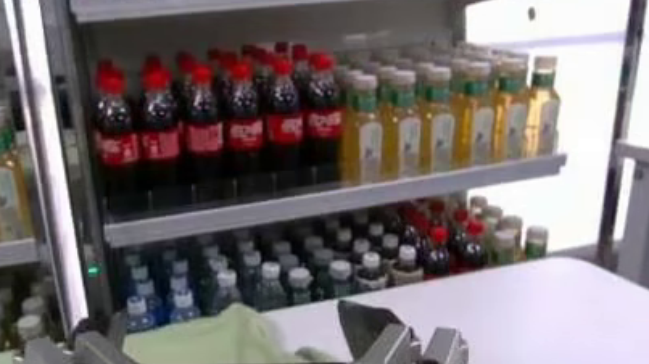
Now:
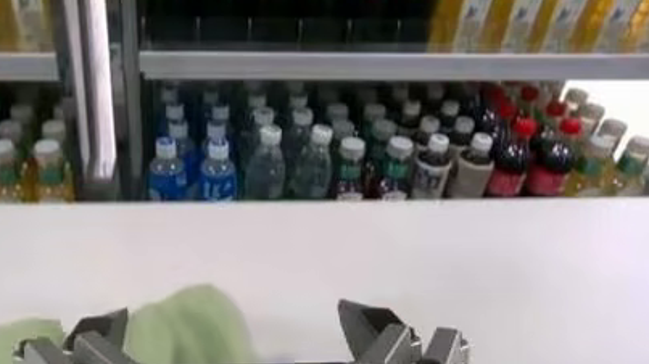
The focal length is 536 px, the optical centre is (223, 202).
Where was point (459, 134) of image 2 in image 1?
[388, 249]
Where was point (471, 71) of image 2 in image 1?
[388, 195]
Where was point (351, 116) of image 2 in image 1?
[294, 250]
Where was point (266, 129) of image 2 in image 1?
[222, 274]
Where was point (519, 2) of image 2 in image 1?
[403, 139]
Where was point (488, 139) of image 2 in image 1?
[412, 249]
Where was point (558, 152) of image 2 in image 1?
[472, 249]
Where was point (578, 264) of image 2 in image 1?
[455, 322]
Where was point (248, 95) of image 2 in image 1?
[202, 248]
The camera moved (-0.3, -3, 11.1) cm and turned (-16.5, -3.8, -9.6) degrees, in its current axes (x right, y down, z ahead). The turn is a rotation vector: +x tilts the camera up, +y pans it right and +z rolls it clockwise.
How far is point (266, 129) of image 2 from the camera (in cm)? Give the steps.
Same point in image 1: (222, 274)
Lens distortion: small
Without the rotation = (222, 274) rotated by (16.5, 3.8, 9.6) degrees = (259, 121)
Shift in y = 121 - 129 = -8 px, too small to triangulate
Depth ~ 83.1 cm
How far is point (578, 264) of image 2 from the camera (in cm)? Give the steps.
Same point in image 1: (455, 322)
Lens distortion: small
Without the rotation = (455, 322) rotated by (16.5, 3.8, 9.6) degrees = (479, 207)
Shift in x = 479 - 578 = -99 px
Pixels from centre = 479 - 223 = 256 px
Depth = (focal length * move right - pixels from centre * move ahead) / shift = (536 * (-0.3) - 256 * 11.1) / (-99) = (-160.8 - 2841.6) / (-99) = -3002.4 / (-99) = 30.3 cm
